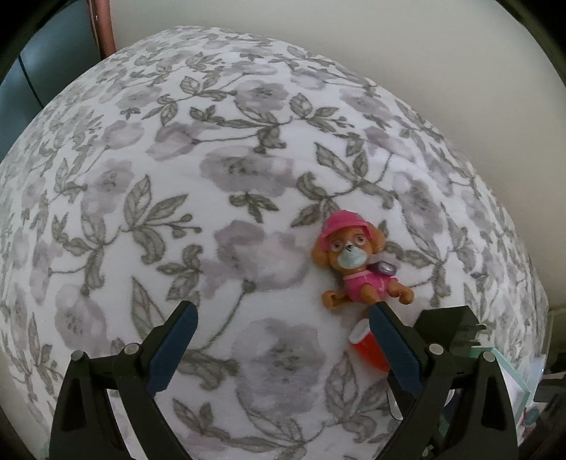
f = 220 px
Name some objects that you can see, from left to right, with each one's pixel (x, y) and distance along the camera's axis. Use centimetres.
1. pink dog toy figurine: [346, 242], 12.7 cm
2. red and white object: [361, 338], 12.1 cm

